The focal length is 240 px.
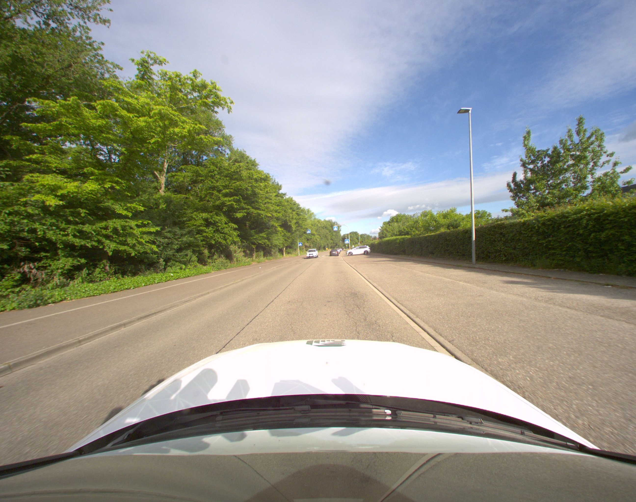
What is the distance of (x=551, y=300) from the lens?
511cm

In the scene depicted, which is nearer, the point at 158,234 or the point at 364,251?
the point at 158,234

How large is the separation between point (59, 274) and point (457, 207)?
26.6 meters

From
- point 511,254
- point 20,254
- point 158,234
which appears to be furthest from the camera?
point 158,234

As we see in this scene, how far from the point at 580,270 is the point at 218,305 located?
39.6ft

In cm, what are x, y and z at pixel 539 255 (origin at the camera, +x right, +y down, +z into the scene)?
(896, 22, 982)

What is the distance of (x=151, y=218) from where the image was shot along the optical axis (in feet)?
47.4

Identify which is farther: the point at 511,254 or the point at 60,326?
the point at 511,254

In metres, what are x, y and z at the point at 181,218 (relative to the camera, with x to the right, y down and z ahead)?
(-10.71, -2.33, 18.07)

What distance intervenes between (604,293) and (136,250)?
15902 millimetres

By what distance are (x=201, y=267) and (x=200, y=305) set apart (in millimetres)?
11715

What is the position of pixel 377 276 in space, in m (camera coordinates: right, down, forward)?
(2.64, 1.25, 11.38)

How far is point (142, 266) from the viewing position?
40.4 ft

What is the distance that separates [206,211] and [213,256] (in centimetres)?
532

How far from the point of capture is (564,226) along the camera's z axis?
8921mm

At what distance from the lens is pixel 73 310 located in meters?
6.66

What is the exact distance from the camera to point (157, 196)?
20.1 metres

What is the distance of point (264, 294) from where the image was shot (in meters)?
8.10

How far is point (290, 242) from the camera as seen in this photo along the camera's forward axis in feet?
170

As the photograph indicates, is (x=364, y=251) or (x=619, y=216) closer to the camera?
(x=619, y=216)

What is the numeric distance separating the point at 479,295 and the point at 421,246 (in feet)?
58.2

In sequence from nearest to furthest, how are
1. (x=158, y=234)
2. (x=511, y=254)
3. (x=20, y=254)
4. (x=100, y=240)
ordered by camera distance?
(x=20, y=254), (x=100, y=240), (x=511, y=254), (x=158, y=234)

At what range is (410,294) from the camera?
22.8 feet
